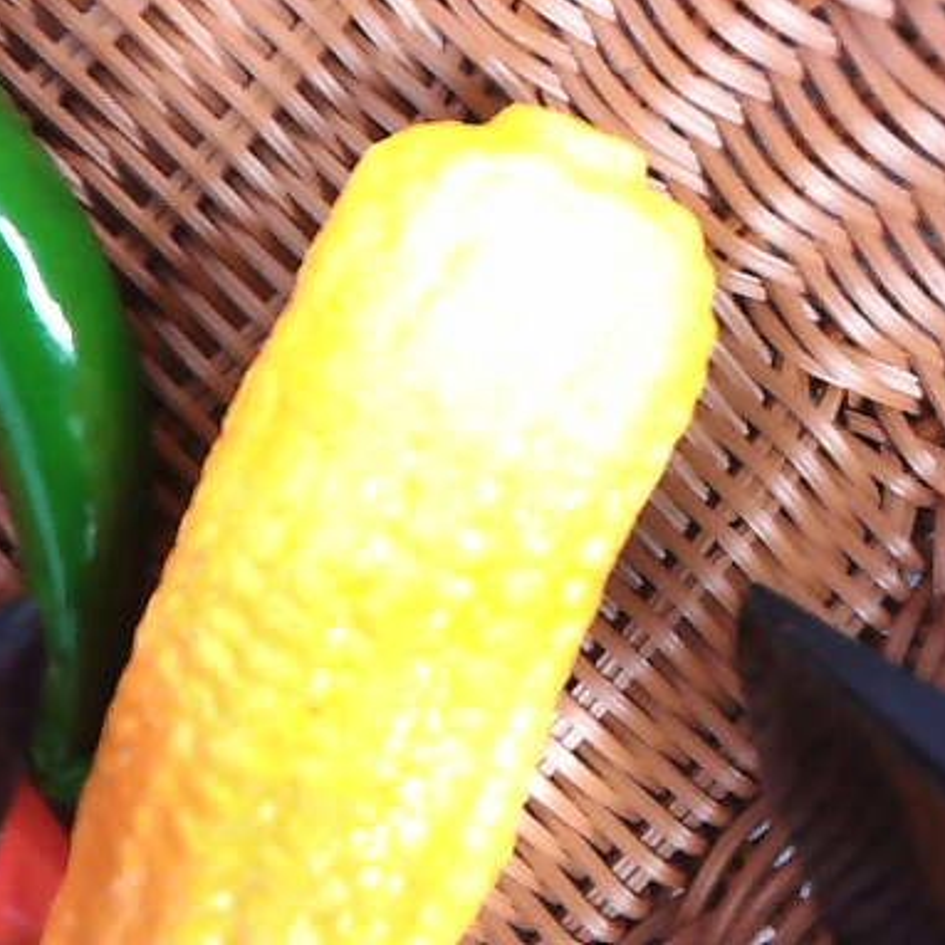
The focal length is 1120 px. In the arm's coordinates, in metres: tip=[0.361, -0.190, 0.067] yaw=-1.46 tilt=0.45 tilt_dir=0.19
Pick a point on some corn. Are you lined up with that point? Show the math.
Corn: pixel (401, 575)
Where the gripper would land: (404, 622)
Gap right in the image ≈ 0.000 m
Gap up in the image ≈ 0.007 m
Image right, in the arm's axes = (cos(yaw), sin(yaw)) = (cos(-1.46), sin(-1.46)) = (0.111, -0.994)
Image up, in the arm's axes = (-sin(yaw), cos(yaw)) = (0.994, 0.111)
Move = gap right × image right + gap up × image up = 0.000 × (0.111, -0.994) + 0.007 × (0.994, 0.111) = (0.007, 0.001) m
New position = tip + move = (0.361, -0.190) + (0.007, 0.001) = (0.368, -0.189) m
Length of the move = √(0.007² + 0.001²) = 0.007 m
Lined up (within 0.02 m)? 0.007 < 0.02, so yes
